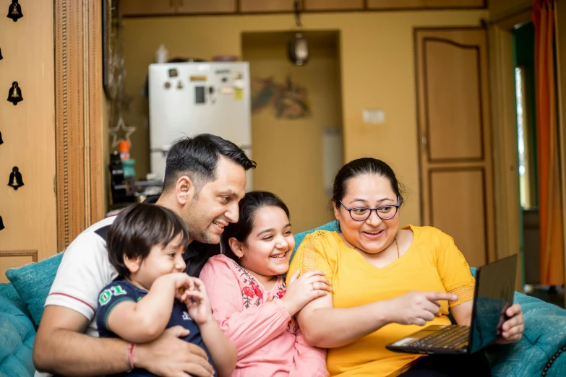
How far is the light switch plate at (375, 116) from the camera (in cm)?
552.0
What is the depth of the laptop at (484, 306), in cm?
132.1
